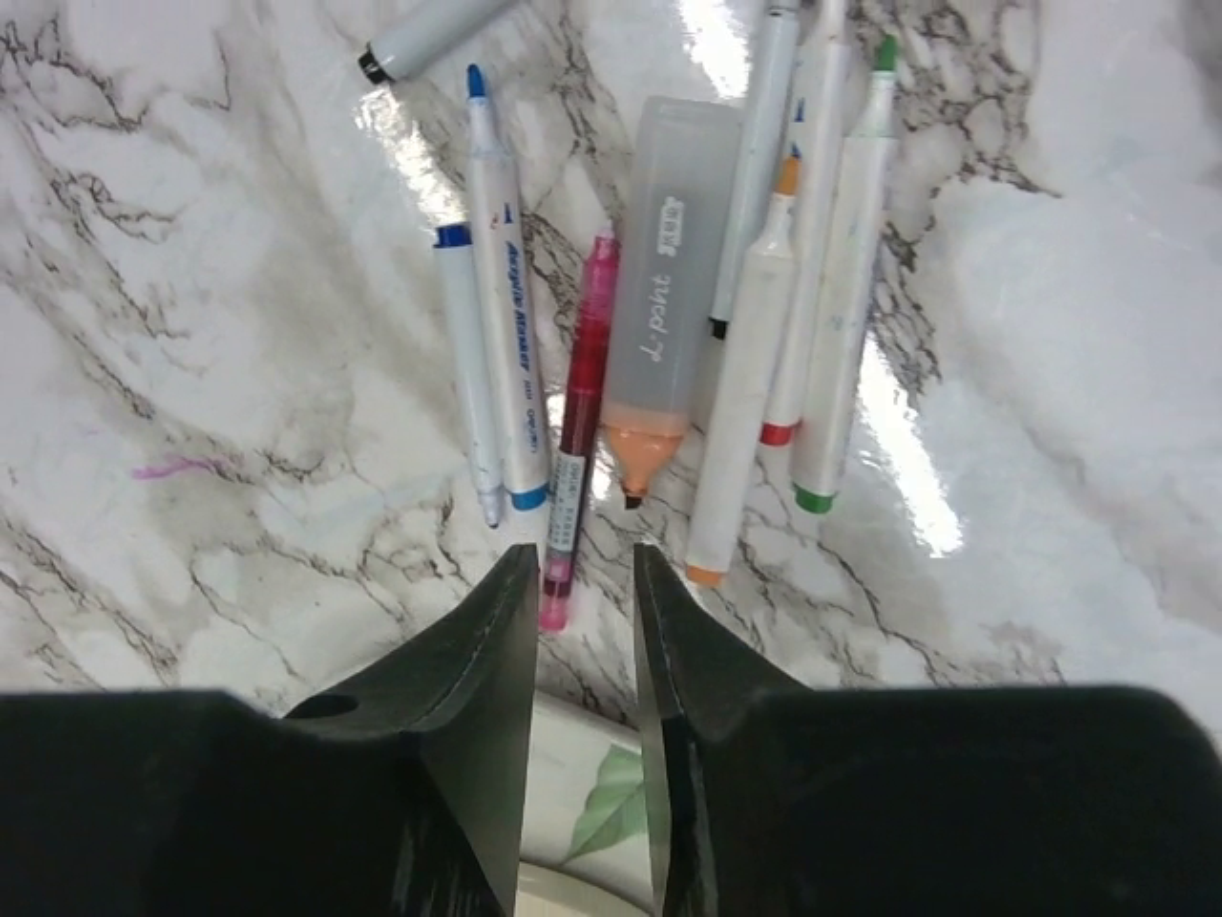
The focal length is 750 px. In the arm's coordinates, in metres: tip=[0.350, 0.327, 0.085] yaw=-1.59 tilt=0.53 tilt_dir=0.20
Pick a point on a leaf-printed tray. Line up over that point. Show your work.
Leaf-printed tray: pixel (583, 826)
Spot straight below the gripper: (618, 465)
Error right in the picture ≈ -0.014 m
Error up in the picture ≈ -0.137 m
Picture right, in the arm's axes = (cos(yaw), sin(yaw)) = (cos(-1.59), sin(-1.59)) = (-0.019, -1.000)
Picture up, in the arm's axes = (-sin(yaw), cos(yaw)) = (1.000, -0.019)
Move = error right × picture right + error up × picture up = -0.014 × (-0.019, -1.000) + (-0.137) × (1.000, -0.019) = (-0.137, 0.017) m
New position = tip + move = (0.350, 0.327) + (-0.137, 0.017) = (0.213, 0.344) m
Length of the move = √((-0.137)² + 0.017²) = 0.138 m
Already lined up (within 0.02 m)? 0.138 ≥ 0.02, so no
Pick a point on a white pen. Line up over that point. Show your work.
White pen: pixel (493, 201)
Spot straight below the gripper: (618, 465)
Error right in the picture ≈ -0.031 m
Error up in the picture ≈ 0.067 m
Picture right, in the arm's axes = (cos(yaw), sin(yaw)) = (cos(-1.59), sin(-1.59)) = (-0.019, -1.000)
Picture up, in the arm's axes = (-sin(yaw), cos(yaw)) = (1.000, -0.019)
Move = error right × picture right + error up × picture up = -0.031 × (-0.019, -1.000) + 0.067 × (1.000, -0.019) = (0.068, 0.030) m
New position = tip + move = (0.350, 0.327) + (0.068, 0.030) = (0.418, 0.357) m
Length of the move = √(0.068² + 0.030²) = 0.074 m
Already lined up (within 0.02 m)? 0.074 ≥ 0.02, so no
